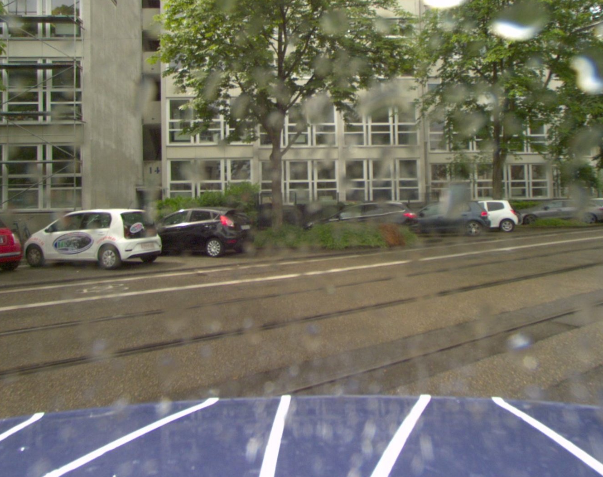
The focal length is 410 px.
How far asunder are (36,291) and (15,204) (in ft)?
38.0

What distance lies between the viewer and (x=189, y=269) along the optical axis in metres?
10.6

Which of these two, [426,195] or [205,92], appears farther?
[426,195]

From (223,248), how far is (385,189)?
17849 mm

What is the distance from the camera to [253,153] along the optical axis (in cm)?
2450

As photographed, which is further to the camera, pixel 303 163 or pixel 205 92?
pixel 303 163

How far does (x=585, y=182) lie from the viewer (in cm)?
3626

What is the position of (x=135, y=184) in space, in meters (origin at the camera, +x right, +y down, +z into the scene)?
(-9.64, -3.14, 23.12)

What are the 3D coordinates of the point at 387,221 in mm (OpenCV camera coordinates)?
(3120, -661, 15384)

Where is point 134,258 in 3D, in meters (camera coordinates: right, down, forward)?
(-4.06, 0.45, 9.91)

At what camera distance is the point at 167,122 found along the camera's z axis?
23897 mm

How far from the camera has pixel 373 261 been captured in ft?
38.1

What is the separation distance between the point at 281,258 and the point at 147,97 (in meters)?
20.3

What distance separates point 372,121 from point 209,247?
18.5m

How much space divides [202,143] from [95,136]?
789cm

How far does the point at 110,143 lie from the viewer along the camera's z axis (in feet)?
63.3

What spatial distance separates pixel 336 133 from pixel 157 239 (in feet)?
59.6

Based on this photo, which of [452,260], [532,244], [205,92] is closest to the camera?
[452,260]

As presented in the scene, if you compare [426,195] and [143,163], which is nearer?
[143,163]

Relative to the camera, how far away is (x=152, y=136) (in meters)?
26.9

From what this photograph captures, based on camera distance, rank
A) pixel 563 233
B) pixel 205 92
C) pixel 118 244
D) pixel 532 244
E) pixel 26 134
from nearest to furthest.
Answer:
1. pixel 118 244
2. pixel 205 92
3. pixel 532 244
4. pixel 26 134
5. pixel 563 233

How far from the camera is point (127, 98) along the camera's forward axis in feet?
70.4

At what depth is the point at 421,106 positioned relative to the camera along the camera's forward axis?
88.2ft
